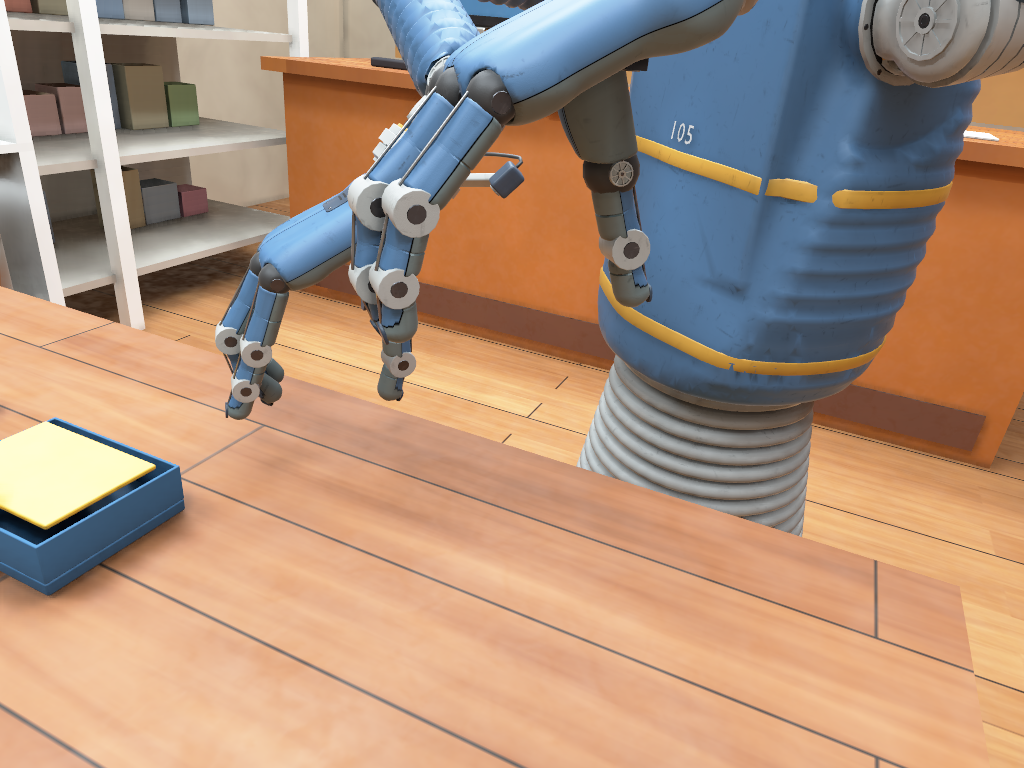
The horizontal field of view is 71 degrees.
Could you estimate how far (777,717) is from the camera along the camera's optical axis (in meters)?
0.50

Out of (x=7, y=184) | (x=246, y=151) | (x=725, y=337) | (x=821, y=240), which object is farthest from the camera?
(x=246, y=151)

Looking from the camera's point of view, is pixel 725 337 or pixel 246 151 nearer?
pixel 725 337

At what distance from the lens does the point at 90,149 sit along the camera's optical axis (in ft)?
8.71

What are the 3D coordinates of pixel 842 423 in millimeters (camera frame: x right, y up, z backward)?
(1170, -140, -2525)

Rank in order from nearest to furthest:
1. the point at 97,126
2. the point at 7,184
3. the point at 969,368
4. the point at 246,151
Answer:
1. the point at 7,184
2. the point at 969,368
3. the point at 97,126
4. the point at 246,151

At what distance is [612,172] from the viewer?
471 millimetres

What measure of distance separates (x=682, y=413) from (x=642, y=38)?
72.6 centimetres

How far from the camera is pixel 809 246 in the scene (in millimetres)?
833

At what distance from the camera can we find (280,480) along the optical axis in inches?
27.63

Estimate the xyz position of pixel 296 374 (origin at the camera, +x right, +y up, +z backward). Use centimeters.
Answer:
(-77.8, 3.4, -257.5)

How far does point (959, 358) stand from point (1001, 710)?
1.20 meters

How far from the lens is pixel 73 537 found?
54.5 cm

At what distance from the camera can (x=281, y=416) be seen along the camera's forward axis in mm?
814

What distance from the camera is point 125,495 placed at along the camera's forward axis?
0.58 m

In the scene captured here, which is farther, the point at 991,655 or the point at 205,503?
the point at 991,655

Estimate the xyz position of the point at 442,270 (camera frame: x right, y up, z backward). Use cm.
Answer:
(-29.1, 47.6, -299.1)

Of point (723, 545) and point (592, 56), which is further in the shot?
point (723, 545)

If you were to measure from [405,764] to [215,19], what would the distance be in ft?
15.33

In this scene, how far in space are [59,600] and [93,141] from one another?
2450 mm

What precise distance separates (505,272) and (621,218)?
240.5 centimetres

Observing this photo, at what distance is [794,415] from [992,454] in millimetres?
1754

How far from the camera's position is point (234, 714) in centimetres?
46.5
